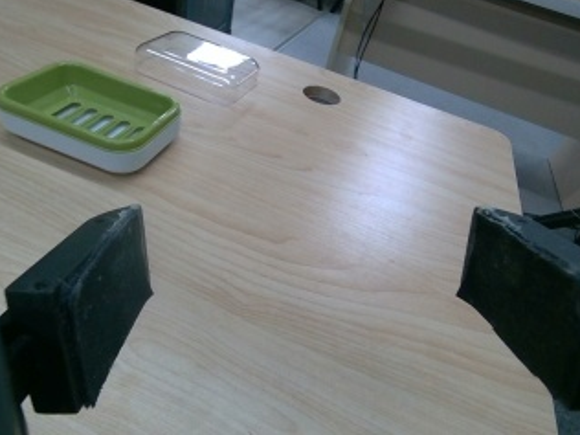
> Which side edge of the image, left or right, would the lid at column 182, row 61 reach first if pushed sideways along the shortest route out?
Left.
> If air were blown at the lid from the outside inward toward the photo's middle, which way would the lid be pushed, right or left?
Right.
